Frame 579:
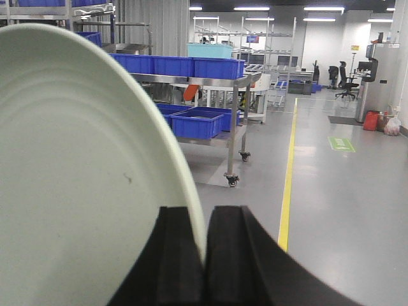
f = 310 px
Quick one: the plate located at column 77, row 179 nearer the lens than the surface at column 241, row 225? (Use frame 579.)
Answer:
no
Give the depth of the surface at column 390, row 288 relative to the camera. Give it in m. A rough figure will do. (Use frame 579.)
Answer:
1.6 m
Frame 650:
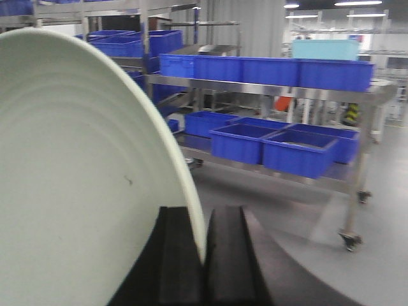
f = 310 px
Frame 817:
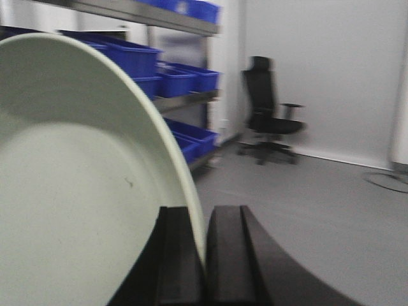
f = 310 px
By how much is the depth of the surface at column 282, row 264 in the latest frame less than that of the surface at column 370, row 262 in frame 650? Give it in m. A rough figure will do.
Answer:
1.7 m
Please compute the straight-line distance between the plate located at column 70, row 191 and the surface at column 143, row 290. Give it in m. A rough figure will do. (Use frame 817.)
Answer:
0.1 m
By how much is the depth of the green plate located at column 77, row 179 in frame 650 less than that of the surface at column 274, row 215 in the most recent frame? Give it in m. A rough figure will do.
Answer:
1.9 m
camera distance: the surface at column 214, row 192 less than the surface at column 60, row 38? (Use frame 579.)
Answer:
no
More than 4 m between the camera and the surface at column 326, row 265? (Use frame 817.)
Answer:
no
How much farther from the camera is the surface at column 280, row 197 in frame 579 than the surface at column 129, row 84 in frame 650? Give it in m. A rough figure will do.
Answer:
2.3 m
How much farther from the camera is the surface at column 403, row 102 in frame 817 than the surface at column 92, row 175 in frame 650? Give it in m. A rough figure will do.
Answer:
2.5 m
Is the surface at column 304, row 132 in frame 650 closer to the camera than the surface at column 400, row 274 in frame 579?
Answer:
no
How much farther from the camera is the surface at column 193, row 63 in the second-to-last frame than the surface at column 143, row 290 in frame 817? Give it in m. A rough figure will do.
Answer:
2.2 m
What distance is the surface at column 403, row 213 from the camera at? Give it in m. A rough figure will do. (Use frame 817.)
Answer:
2.1 m
